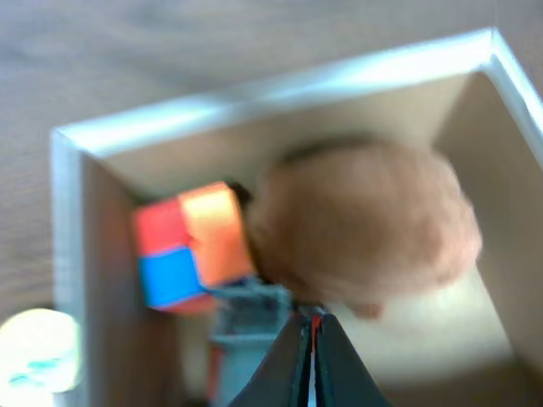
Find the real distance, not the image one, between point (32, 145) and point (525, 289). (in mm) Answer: around 326 mm
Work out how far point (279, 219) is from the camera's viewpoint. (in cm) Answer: around 15.7 cm
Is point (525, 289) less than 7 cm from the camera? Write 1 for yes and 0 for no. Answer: 0
